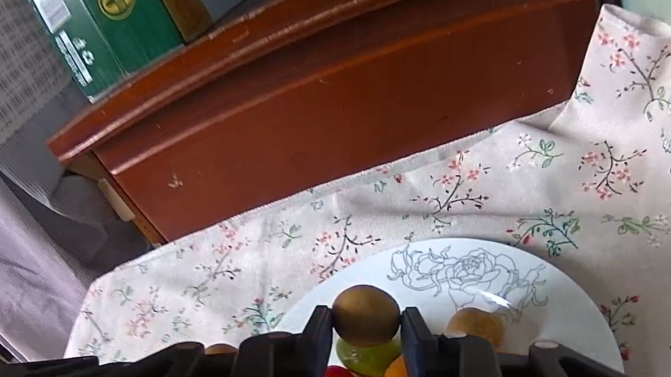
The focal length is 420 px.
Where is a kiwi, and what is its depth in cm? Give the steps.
Position in the image: (364, 313)
Edge pixels: (364, 284), (368, 347)
Size in pixels = sqrt((368 - 364)**2 + (347 - 284)**2) = 63 px
Actual size ~ 2.1 cm
Depth = focal length * actual size / size in pixels = 420 * 2.1 / 63 = 14.0 cm
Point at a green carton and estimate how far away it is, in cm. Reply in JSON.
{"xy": [104, 15], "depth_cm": 22.4}
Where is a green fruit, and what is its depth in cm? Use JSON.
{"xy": [368, 361], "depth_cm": 20.3}
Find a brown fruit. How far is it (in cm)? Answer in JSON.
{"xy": [468, 320], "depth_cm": 19.2}
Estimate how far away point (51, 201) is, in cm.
44.0
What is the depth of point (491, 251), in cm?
23.4
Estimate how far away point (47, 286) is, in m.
0.480
